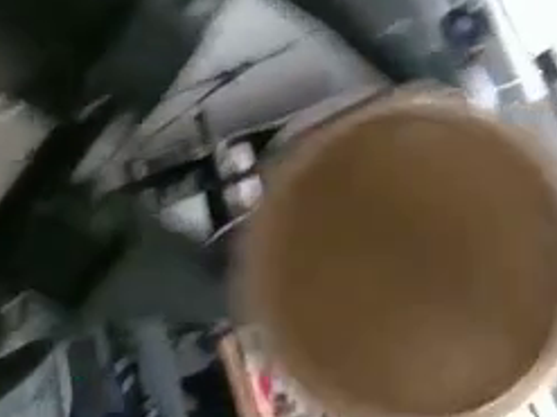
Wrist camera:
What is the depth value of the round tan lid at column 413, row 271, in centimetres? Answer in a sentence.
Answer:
Relative to the camera, the round tan lid at column 413, row 271 sits at a depth of 12.6cm.
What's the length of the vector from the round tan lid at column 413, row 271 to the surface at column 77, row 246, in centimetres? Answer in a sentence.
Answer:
The segment joining the round tan lid at column 413, row 271 and the surface at column 77, row 246 has a length of 7.3cm.
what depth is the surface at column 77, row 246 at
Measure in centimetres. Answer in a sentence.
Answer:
The camera sees the surface at column 77, row 246 at a depth of 15.6cm.
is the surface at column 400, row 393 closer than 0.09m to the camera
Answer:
No
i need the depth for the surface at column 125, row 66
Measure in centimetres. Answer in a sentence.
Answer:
The depth of the surface at column 125, row 66 is 14.9cm.
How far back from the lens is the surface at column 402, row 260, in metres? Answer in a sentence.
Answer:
The surface at column 402, row 260 lies at roughly 0.125m from the camera.
